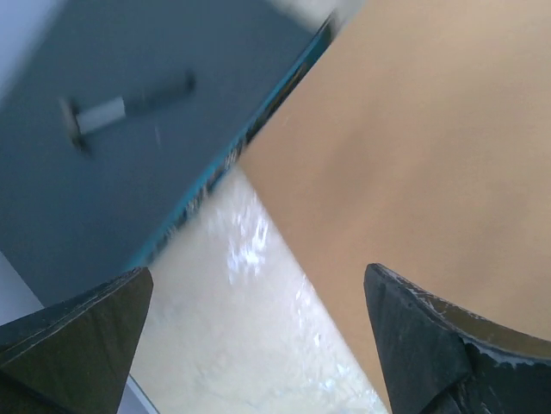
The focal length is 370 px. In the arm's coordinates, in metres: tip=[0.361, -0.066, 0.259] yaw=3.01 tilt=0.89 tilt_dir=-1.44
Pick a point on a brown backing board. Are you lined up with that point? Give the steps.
Brown backing board: at (440, 159)
Spot straight below the gripper: (339, 239)
Gap right in the image ≈ 0.098 m
Gap up in the image ≈ 0.080 m
Image right, in the arm's axes = (cos(yaw), sin(yaw)) = (cos(3.01), sin(3.01)) = (-0.991, 0.131)
Image up, in the arm's axes = (-sin(yaw), cos(yaw)) = (-0.131, -0.991)
Move = gap right × image right + gap up × image up = 0.098 × (-0.991, 0.131) + 0.080 × (-0.131, -0.991) = (-0.108, -0.066) m
New position = tip + move = (0.361, -0.066) + (-0.108, -0.066) = (0.253, -0.132) m
Length of the move = √((-0.108)² + (-0.066)²) = 0.127 m
Lined up (within 0.02 m)? 0.127 ≥ 0.02, so no
